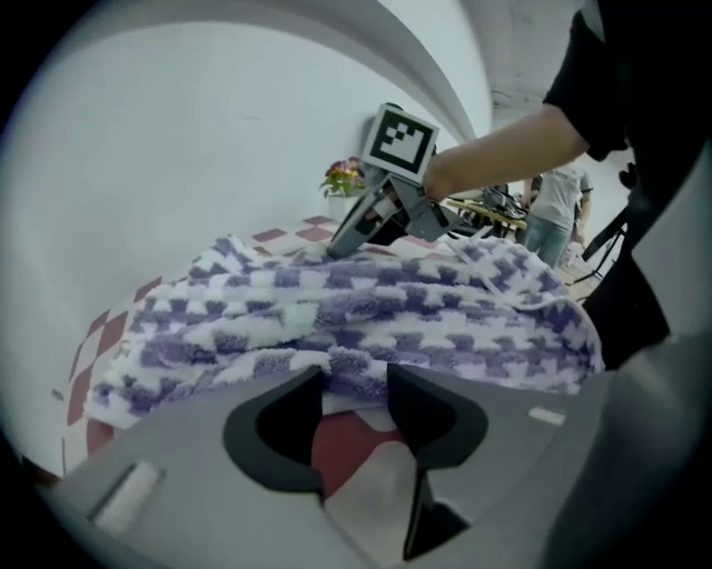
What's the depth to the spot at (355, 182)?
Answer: 35.1 centimeters
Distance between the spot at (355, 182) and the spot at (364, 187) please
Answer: 3.4 centimeters
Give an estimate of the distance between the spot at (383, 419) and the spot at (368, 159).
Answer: 21.2 centimeters
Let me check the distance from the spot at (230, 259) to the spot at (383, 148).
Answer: 22.2 centimeters
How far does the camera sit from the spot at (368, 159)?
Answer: 13.7 centimeters
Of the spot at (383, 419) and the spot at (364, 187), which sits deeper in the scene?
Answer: the spot at (364, 187)
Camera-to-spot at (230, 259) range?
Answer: 19.2 centimeters
